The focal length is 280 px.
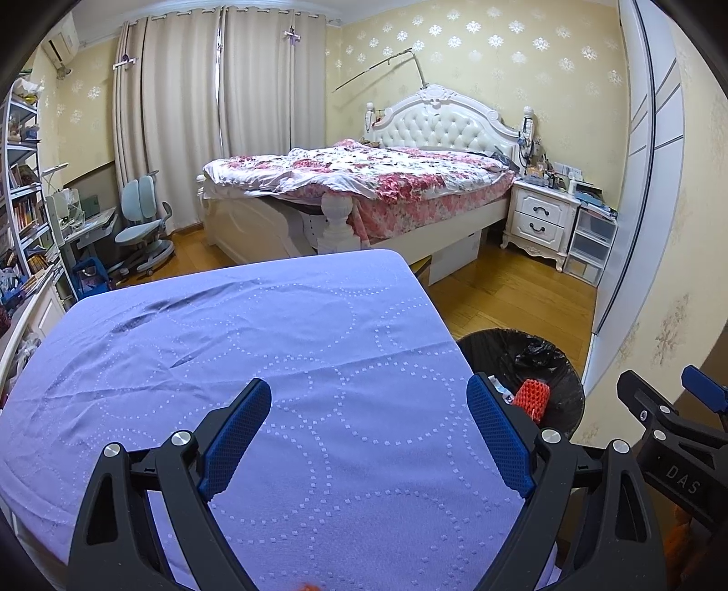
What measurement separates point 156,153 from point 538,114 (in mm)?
3384

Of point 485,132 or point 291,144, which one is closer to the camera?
point 485,132

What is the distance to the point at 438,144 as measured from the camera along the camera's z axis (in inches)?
88.56

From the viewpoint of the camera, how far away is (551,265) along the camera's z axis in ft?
5.794

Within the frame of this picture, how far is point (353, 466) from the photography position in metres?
0.186

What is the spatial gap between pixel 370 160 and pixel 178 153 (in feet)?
6.688

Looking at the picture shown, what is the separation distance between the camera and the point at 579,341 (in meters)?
1.099

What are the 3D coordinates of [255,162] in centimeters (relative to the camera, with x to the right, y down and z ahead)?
(-76.3, -99.1, 163.2)

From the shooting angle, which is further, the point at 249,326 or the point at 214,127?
the point at 214,127

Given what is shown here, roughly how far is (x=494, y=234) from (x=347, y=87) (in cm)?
258.6

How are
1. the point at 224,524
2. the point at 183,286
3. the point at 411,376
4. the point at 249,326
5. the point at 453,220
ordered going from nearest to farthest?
the point at 224,524 → the point at 411,376 → the point at 249,326 → the point at 183,286 → the point at 453,220

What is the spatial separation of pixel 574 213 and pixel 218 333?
2061mm

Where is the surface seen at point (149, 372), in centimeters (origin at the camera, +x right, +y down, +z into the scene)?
(-25.7, 7.9, 25.2)

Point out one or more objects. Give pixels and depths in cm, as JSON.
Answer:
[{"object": "table", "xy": [227, 341], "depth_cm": 30.3}]

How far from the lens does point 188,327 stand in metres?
0.323

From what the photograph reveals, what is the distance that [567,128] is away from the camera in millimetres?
1430

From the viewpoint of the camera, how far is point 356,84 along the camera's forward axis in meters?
2.602

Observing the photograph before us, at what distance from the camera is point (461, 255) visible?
1601 mm
